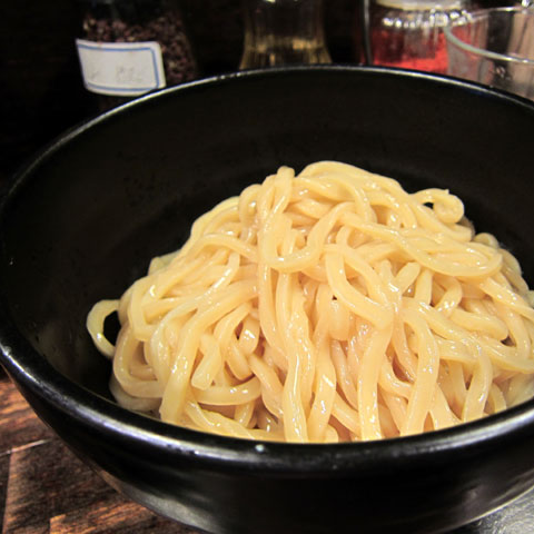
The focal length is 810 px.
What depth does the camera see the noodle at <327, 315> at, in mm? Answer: Roughly 237 mm from the viewpoint.
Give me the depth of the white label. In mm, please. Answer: Roughly 340 mm.
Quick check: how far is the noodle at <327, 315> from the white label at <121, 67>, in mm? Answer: About 165 mm, straight-line.
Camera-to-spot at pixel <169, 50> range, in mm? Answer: Maybe 350 mm.
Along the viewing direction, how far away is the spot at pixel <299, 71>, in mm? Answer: I'd say 283 mm.
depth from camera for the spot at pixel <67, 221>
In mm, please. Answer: Looks like 251 mm.
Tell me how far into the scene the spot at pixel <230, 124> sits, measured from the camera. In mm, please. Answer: It's about 284 mm away.
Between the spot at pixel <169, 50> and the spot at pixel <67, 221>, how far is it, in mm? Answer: roughly 127 mm
